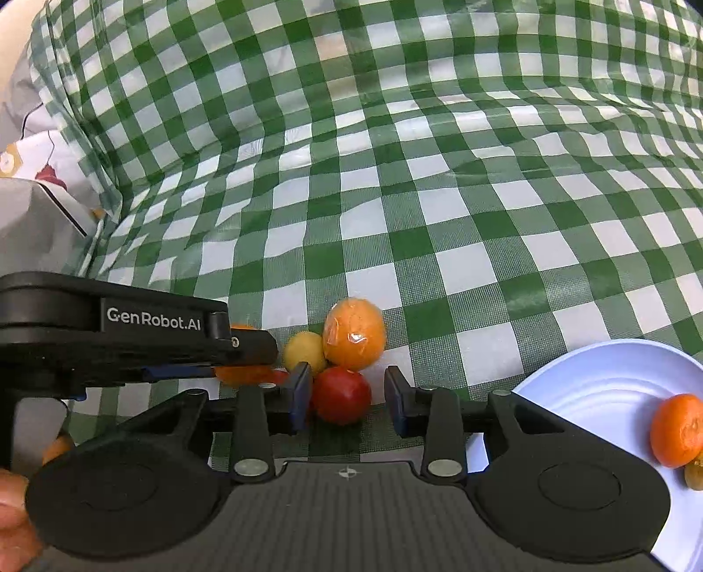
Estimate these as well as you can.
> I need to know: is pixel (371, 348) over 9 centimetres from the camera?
Yes
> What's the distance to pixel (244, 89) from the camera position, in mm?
323 millimetres
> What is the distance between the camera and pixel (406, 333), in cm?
18.7 centimetres
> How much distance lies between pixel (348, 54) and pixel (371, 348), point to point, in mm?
329 millimetres
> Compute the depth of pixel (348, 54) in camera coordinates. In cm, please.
30.3 centimetres
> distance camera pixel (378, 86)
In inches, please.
13.1 inches
